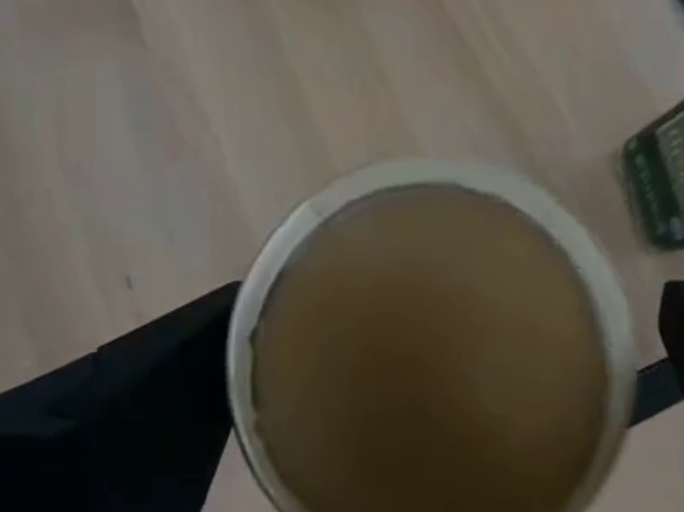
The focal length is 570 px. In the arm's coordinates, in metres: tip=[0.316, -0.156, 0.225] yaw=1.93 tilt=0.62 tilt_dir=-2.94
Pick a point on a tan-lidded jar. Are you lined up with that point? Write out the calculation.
Tan-lidded jar: pixel (436, 349)
Going straight down, the gripper lands at: (460, 306)
Error right in the image ≈ -0.009 m
Error up in the image ≈ -0.009 m
Image right, in the arm's axes = (cos(yaw), sin(yaw)) = (cos(1.93), sin(1.93)) = (-0.352, 0.936)
Image up, in the arm's axes = (-sin(yaw), cos(yaw)) = (-0.936, -0.352)
Move = error right · image right + error up · image up = -0.009 · (-0.352, 0.936) + (-0.009) · (-0.936, -0.352) = (0.012, -0.005) m
New position = tip + move = (0.316, -0.156) + (0.012, -0.005) = (0.328, -0.161) m
Distance to move = √(0.012² + (-0.005)²) = 0.013 m
Lined up (within 0.02 m)? 0.013 < 0.02, so yes
